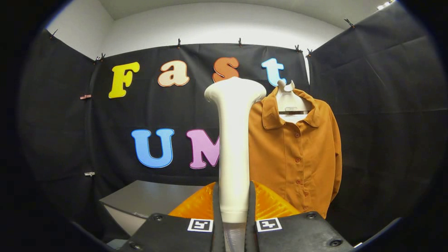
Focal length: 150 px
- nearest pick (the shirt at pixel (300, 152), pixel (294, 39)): the shirt at pixel (300, 152)
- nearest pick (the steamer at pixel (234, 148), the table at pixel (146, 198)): the steamer
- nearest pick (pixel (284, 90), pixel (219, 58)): pixel (284, 90)
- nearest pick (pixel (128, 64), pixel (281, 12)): pixel (128, 64)
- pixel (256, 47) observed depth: 1.139 meters
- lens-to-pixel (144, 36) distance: 1.018 meters
